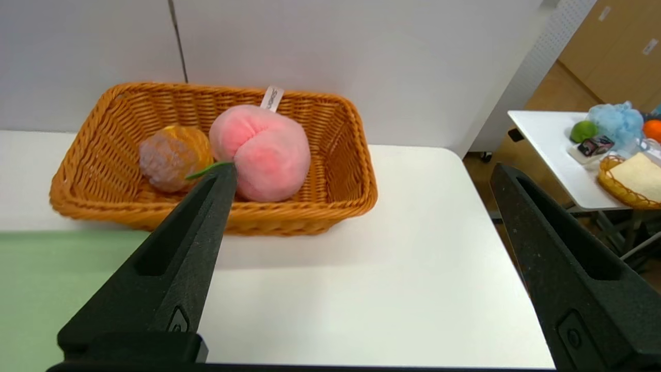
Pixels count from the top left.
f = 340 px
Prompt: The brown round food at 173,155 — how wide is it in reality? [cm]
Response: 8 cm

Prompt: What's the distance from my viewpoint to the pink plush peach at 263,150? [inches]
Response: 14 in

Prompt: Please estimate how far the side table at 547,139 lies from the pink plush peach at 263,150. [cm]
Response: 108 cm

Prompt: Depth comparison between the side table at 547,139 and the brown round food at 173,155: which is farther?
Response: The side table

